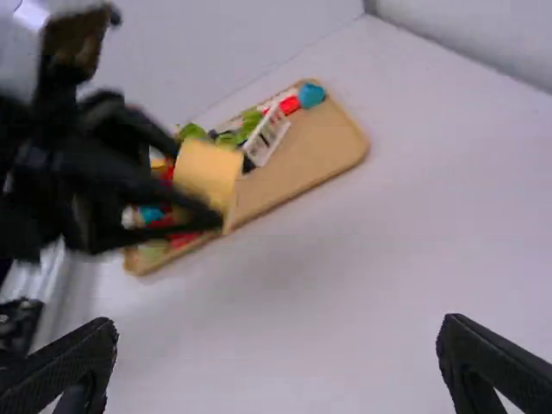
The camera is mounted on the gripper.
The fingertips would draw even with the yellow block seen at <208, 168> after a forward move of 97 mm.
To point right at the yellow block seen at <208, 168>, I need to shift 37 mm to the left and 16 mm up.
